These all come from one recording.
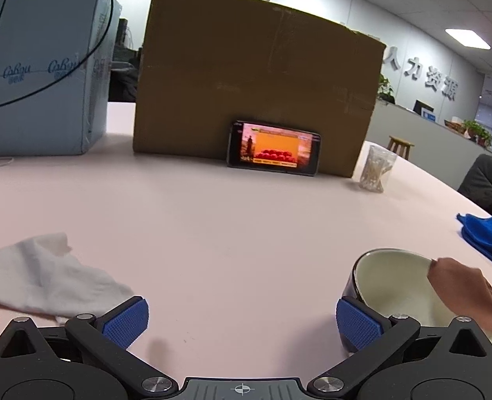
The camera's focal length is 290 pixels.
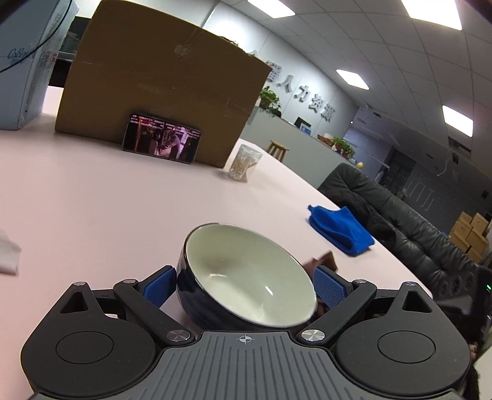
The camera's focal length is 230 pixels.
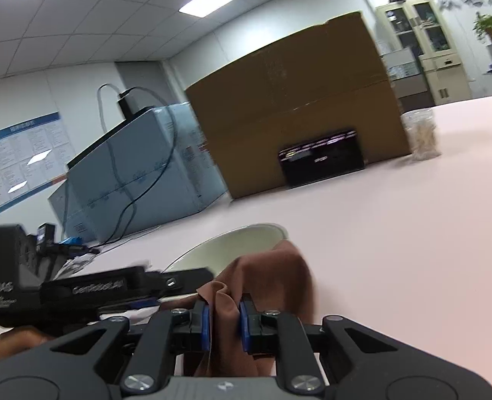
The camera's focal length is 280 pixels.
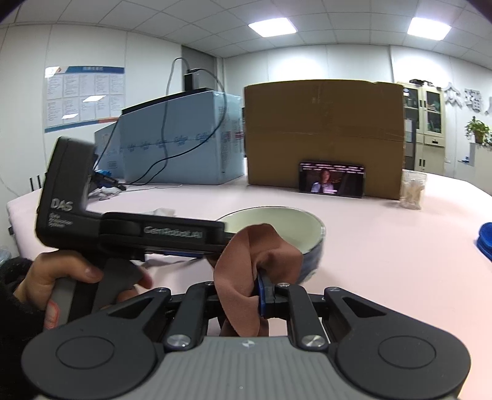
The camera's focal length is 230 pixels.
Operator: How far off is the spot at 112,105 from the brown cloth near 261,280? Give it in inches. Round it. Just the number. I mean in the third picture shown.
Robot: 155
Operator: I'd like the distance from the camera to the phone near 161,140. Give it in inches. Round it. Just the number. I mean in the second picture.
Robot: 17
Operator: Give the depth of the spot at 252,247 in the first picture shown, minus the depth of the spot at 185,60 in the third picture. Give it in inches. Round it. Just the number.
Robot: -163
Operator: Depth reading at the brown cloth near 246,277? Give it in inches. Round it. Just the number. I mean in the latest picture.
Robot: 4
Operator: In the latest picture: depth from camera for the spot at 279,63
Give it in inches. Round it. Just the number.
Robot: 143
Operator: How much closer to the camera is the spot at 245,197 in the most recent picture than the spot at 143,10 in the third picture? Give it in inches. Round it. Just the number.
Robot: 80
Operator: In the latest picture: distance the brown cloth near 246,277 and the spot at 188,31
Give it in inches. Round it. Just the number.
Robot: 156
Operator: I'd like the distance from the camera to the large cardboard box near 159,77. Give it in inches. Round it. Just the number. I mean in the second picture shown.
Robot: 15
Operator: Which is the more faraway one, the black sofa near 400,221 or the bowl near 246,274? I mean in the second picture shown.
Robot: black sofa
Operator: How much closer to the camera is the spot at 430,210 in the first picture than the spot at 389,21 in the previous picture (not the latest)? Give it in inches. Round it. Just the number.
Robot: 90
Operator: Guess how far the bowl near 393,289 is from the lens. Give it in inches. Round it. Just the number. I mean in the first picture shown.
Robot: 7
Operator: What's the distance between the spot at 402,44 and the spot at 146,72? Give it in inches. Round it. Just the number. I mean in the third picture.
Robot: 148
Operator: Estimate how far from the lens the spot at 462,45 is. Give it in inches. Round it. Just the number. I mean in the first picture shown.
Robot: 140
